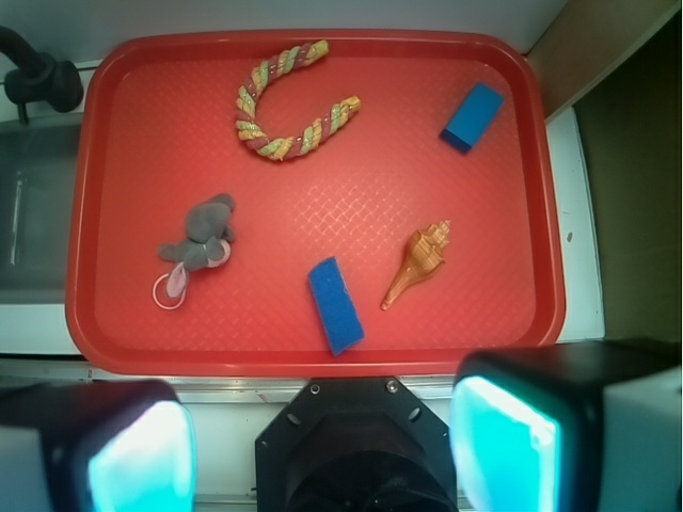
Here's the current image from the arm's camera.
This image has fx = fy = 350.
### Compute the depth of the spot at pixel (317, 172) in camera coordinates.
30.2 cm

### Estimate how far from the lens the spot at pixel (259, 137) is.
29.7 cm

### the spot at pixel (73, 283) further than 34 cm from cam
(yes/no)
no

### What's the camera's distance to the spot at pixel (158, 80)?
31.0 cm

### Can you tell me whether the spot at pixel (558, 335) or the spot at pixel (569, 168) is closer to the camera?
the spot at pixel (558, 335)

### From where this photo was taken, how far away is the spot at pixel (249, 316)?
28.3 cm

